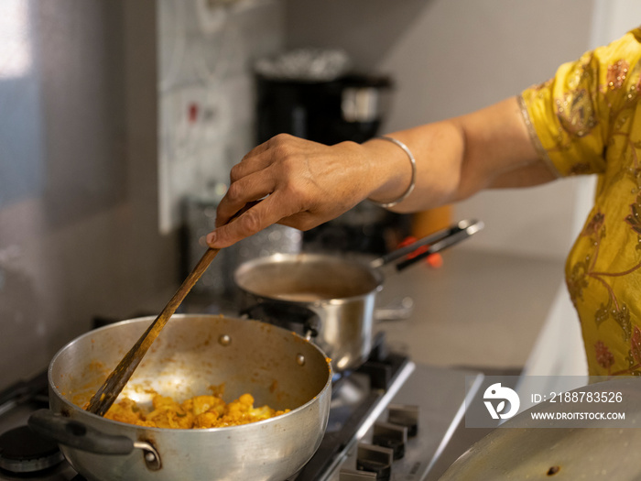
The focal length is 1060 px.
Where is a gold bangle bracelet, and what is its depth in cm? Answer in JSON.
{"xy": [411, 180], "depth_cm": 112.9}
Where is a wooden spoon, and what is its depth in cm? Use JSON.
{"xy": [145, 341], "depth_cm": 96.8}
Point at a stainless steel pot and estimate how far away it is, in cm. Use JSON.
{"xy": [330, 292], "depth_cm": 127.1}
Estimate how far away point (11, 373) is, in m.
1.24
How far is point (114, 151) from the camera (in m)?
1.39
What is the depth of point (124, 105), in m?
1.41
